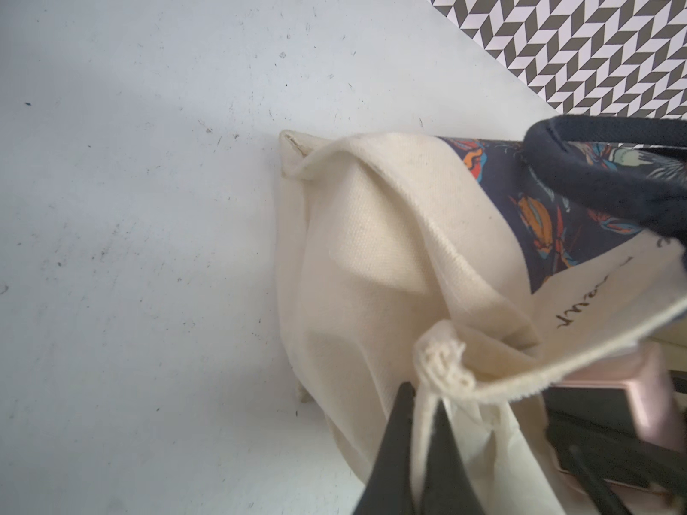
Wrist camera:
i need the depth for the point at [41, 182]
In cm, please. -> roughly 17.6 cm
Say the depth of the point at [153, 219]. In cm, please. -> roughly 19.1 cm
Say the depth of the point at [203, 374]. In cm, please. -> roughly 17.0 cm
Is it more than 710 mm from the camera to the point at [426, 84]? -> no
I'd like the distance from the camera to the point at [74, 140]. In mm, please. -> roughly 190 mm
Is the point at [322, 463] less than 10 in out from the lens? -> yes
